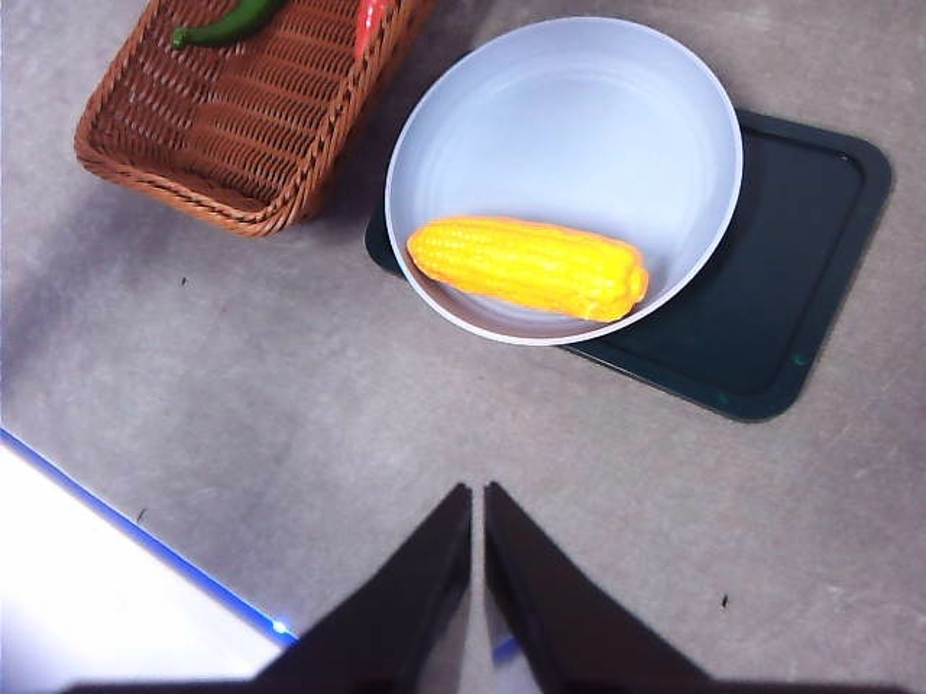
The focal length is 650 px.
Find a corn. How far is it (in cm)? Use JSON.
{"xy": [576, 273], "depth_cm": 32.2}
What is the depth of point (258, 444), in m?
0.41
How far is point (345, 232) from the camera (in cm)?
43.0
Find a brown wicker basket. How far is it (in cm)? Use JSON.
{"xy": [229, 133], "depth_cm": 46.5}
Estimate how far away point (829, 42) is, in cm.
37.1
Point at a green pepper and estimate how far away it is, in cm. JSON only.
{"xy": [239, 25], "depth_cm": 46.8}
